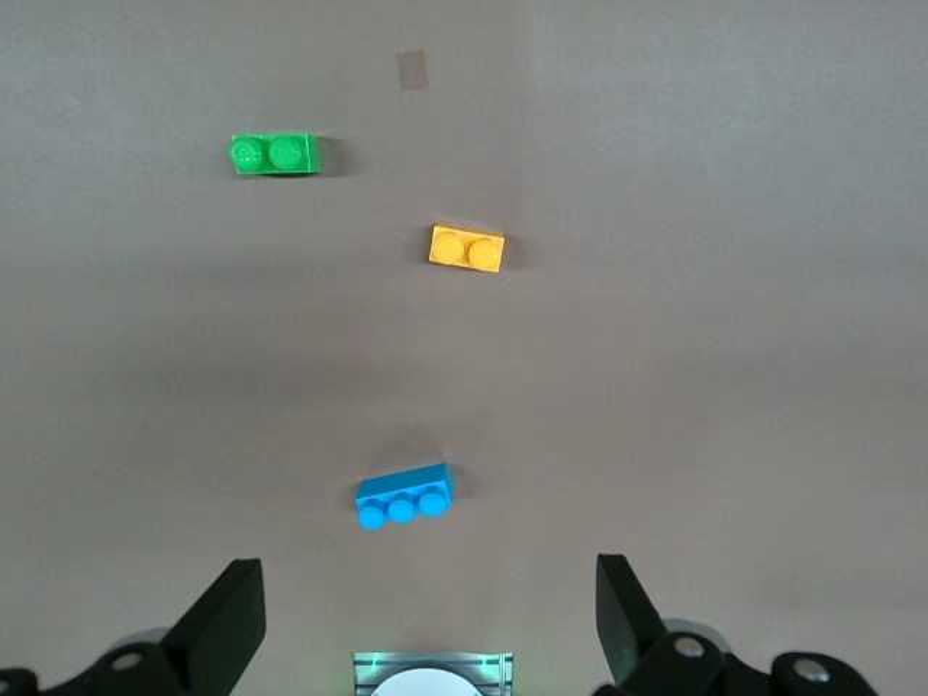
If the wrist camera rolled 180 degrees about its lens axis, on which side of the green two-stud brick at pixel (279, 152) would the yellow block at pixel (456, 247) appear, left or right?
a. left b. right
Answer: a.
Explaining to a person looking back at the camera: is the green two-stud brick at pixel (279, 152) on their left or right relative to the yellow block at pixel (456, 247)?
a. left b. right
Answer: b.
